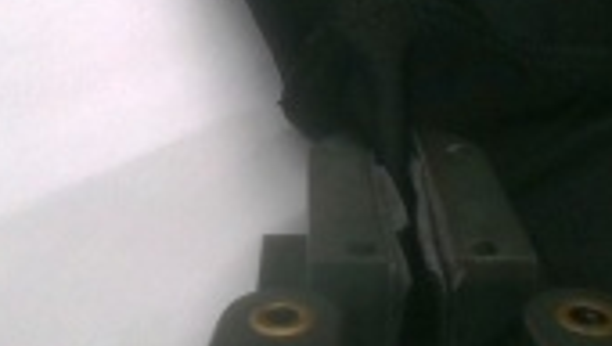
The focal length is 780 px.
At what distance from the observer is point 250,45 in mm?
111

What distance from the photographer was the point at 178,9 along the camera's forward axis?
0.397ft

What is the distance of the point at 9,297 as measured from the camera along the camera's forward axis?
98 millimetres

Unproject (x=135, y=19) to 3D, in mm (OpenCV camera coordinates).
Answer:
(-26, -23, 118)

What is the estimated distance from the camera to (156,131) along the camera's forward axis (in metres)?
0.112

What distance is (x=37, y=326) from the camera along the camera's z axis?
9.7 cm

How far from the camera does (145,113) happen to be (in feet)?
0.370

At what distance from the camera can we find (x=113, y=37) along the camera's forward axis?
4.56 inches

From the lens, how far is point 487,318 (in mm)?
74

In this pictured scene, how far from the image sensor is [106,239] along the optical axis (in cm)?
10.4
